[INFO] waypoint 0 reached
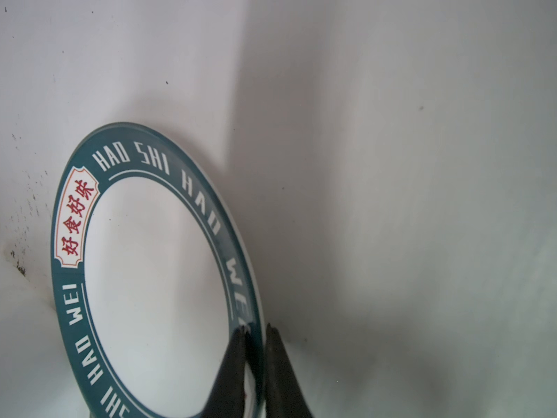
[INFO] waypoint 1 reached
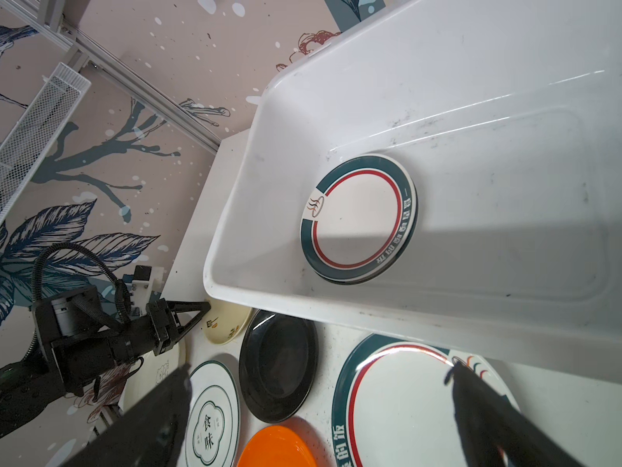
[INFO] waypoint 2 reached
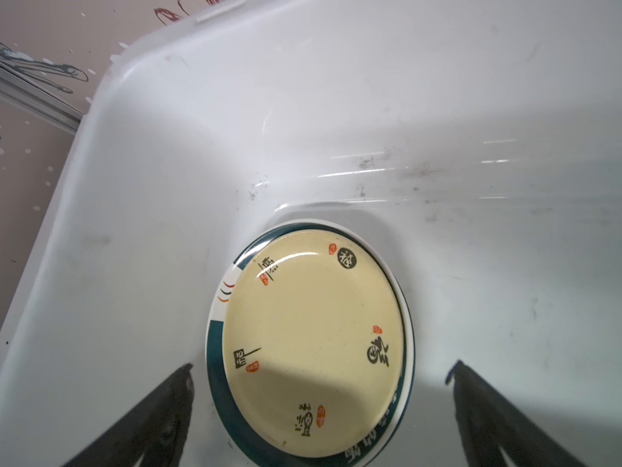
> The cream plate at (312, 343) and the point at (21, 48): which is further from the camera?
The point at (21, 48).
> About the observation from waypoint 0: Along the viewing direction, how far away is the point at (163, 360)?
Approximately 132 mm.
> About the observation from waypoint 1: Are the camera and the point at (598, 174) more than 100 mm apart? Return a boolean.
True
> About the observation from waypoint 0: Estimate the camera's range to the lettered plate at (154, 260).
Approximately 128 mm.
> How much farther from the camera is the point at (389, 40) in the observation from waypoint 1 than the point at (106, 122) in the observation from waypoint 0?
149 mm.
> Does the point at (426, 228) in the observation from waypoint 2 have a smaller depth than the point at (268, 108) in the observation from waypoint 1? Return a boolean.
True
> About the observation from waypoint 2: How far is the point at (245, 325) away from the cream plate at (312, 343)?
Approximately 63 mm.
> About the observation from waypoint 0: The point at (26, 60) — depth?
Approximately 193 mm.
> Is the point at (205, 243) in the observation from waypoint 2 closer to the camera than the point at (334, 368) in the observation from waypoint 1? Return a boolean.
True
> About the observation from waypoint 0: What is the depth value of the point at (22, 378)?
Approximately 136 mm.
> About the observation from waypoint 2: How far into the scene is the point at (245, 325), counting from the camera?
Approximately 236 mm.
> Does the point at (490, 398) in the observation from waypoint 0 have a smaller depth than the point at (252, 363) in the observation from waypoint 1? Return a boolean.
True
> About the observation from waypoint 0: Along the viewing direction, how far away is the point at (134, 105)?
Approximately 132 mm.
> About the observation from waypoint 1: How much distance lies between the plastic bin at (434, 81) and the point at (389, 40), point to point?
Approximately 76 mm.
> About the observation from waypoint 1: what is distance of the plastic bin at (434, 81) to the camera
Approximately 319 mm.
